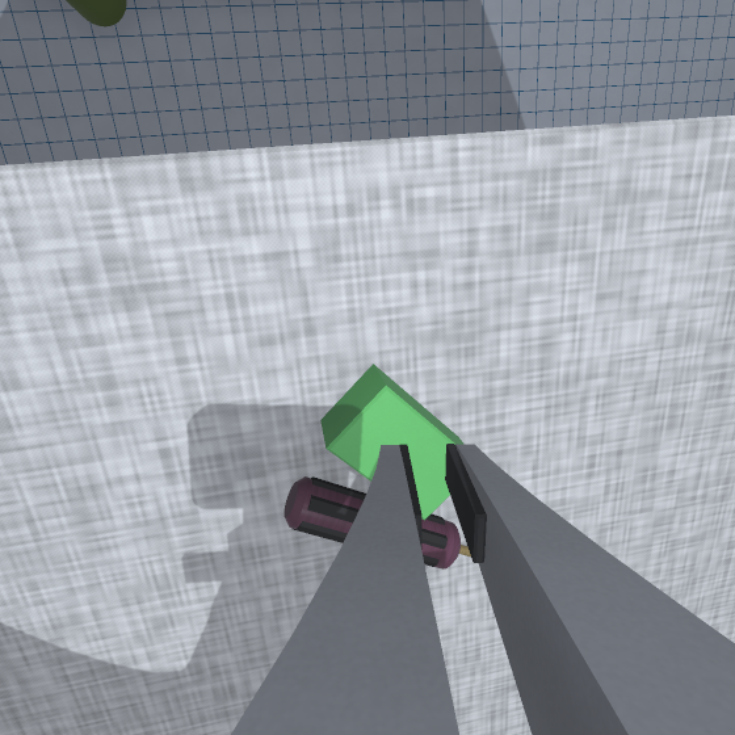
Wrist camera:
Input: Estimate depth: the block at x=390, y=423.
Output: 17.2 cm
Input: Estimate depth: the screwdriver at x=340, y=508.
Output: 18.8 cm
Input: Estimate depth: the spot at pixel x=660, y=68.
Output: 103.2 cm
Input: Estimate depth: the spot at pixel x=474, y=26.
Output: 94.1 cm
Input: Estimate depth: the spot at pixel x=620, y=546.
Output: 25.1 cm
